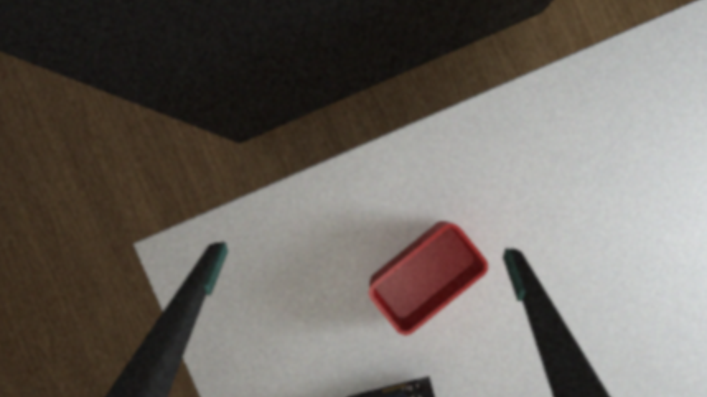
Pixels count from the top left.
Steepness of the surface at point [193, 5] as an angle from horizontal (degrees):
90
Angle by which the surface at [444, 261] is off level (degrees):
0
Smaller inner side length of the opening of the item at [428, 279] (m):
0.057
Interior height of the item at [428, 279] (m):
0.052
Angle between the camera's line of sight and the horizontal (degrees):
87
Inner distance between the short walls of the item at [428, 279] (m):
0.111
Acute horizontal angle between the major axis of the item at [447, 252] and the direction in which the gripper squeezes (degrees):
40
